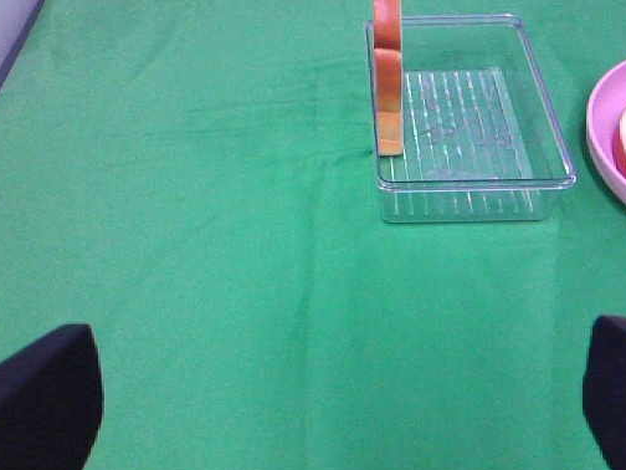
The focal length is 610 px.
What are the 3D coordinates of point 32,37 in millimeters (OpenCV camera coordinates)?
(-270, -191, 602)

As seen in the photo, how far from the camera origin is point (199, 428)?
0.367 m

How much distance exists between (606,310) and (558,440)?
0.097 metres

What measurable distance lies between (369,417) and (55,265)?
0.241 meters

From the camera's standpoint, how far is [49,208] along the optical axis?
47.2 cm

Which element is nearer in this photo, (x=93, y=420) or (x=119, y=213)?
(x=93, y=420)

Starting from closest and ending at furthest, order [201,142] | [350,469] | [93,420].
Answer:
[93,420], [350,469], [201,142]

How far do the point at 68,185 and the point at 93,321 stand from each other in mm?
127

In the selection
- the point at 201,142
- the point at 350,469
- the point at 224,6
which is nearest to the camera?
the point at 350,469

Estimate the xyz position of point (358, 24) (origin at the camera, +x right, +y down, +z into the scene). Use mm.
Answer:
(45, -208, 596)

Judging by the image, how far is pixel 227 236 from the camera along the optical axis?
0.448 m

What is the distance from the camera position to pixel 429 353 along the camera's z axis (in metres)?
0.386

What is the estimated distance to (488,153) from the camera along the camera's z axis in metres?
0.484

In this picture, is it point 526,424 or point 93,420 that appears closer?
point 93,420

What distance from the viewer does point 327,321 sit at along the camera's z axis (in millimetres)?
403

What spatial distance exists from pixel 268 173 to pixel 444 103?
0.546 ft

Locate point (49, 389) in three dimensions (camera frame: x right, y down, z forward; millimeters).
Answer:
(-43, 25, 104)

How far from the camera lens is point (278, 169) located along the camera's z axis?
0.484 m

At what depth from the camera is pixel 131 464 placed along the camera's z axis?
0.358m

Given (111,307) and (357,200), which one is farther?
(357,200)

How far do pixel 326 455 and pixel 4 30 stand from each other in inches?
21.06

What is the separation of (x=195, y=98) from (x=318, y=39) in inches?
5.35

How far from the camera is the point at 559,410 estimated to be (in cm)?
36.1
